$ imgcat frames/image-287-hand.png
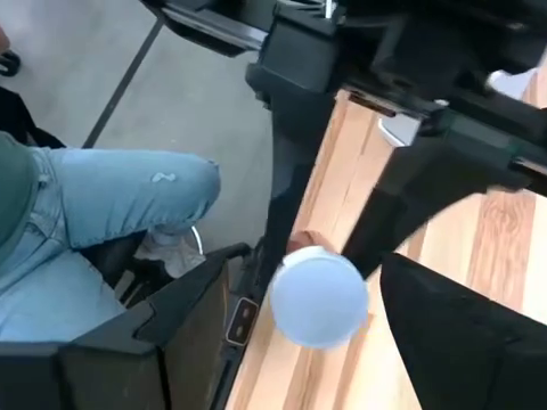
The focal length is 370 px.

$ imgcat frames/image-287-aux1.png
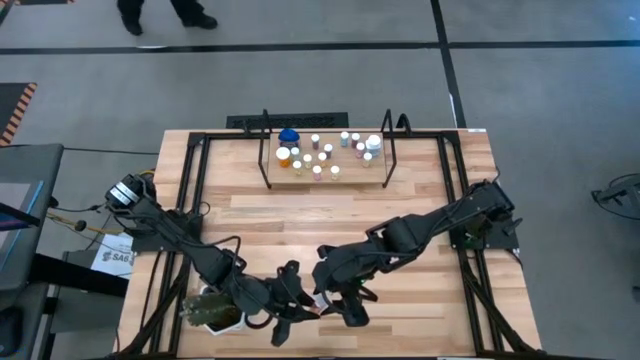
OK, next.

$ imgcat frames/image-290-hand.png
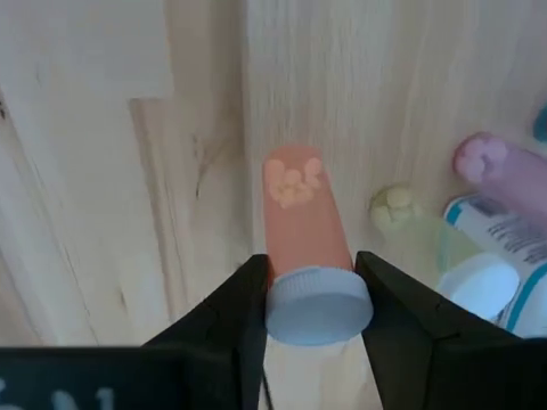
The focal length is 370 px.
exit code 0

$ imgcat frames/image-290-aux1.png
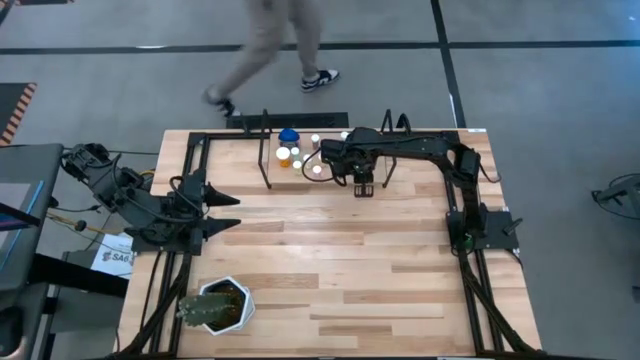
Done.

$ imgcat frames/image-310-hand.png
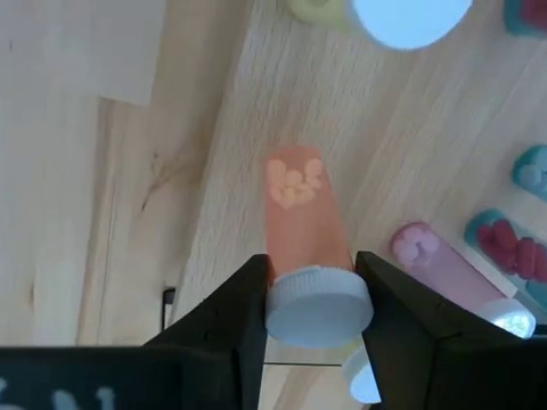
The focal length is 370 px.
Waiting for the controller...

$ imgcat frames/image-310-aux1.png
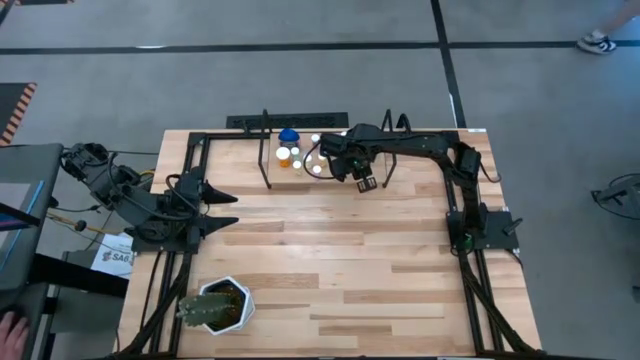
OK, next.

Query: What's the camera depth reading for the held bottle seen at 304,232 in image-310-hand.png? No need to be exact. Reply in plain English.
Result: It's roughly 10 centimetres from the lens.
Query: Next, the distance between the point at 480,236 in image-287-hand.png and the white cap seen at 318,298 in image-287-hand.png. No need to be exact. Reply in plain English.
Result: Roughly 30 centimetres.
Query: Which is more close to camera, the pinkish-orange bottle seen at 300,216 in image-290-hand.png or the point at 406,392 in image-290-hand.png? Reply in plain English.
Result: The point at 406,392 in image-290-hand.png is closer.
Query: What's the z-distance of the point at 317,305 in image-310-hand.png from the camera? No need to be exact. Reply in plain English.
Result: I'd say 8 centimetres.
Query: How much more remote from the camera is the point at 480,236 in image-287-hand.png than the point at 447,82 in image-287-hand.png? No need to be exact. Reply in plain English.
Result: Roughly 24 centimetres.
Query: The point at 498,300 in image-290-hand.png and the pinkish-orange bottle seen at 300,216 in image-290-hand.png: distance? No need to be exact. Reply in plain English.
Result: I get 7 centimetres.
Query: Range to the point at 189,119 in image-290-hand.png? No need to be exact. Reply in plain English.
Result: About 18 centimetres.
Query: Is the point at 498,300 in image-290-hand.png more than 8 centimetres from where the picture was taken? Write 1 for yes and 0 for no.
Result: 1
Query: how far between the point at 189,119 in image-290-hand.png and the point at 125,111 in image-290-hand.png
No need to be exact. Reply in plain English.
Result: My estimate is 3 centimetres.
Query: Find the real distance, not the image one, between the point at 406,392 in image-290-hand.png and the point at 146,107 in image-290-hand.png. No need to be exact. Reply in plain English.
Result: The distance is about 15 centimetres.
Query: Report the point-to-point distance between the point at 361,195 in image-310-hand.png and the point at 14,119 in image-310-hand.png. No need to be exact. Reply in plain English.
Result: approx 15 centimetres
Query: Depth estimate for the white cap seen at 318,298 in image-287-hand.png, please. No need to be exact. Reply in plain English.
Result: Around 12 centimetres.
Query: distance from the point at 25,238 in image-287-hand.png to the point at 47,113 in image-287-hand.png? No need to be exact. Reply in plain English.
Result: Roughly 188 centimetres.
